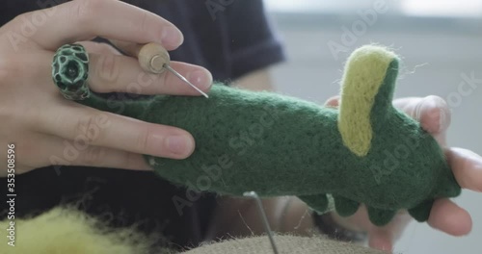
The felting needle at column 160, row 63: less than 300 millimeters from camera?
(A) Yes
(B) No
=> B
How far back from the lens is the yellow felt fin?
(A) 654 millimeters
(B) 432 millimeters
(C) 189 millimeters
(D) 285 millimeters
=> B
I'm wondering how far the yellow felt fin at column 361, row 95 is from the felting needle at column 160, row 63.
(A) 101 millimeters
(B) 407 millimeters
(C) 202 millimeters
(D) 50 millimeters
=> A
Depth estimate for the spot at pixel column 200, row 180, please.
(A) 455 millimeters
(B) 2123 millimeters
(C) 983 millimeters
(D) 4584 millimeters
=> A
